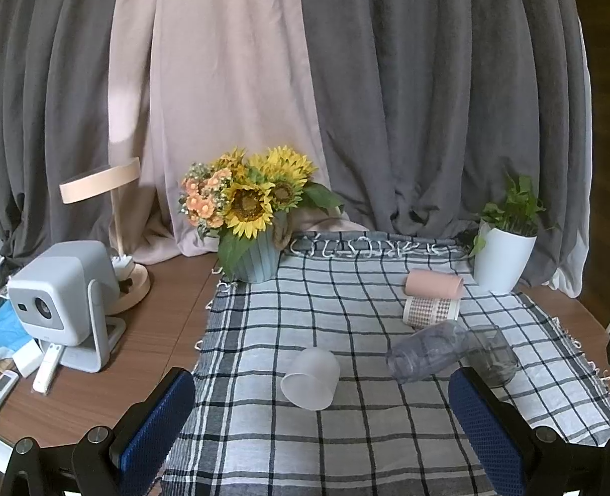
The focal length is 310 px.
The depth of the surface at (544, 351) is 16.7 in.
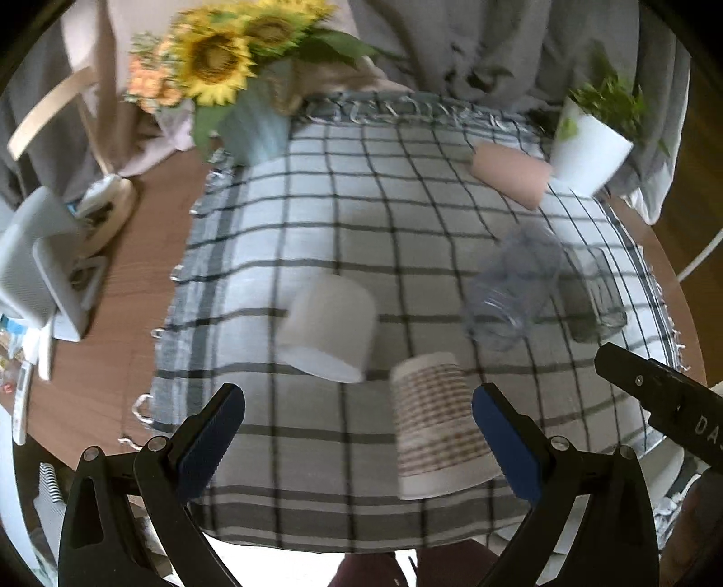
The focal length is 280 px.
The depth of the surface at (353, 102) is 15.6 in.
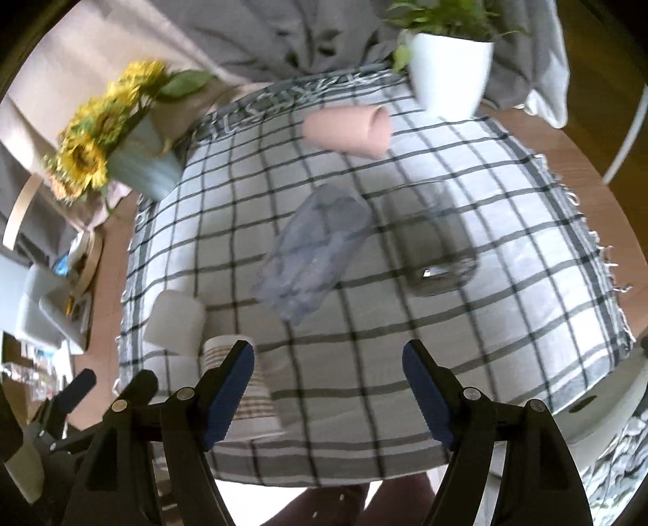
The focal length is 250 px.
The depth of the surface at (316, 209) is 8.4 in.
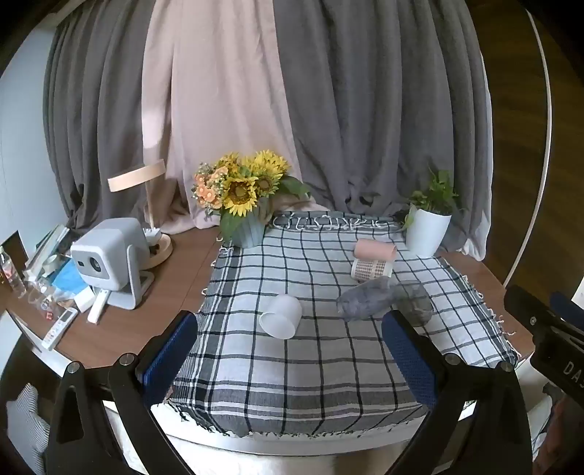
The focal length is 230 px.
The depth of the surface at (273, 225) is 29.9 in.
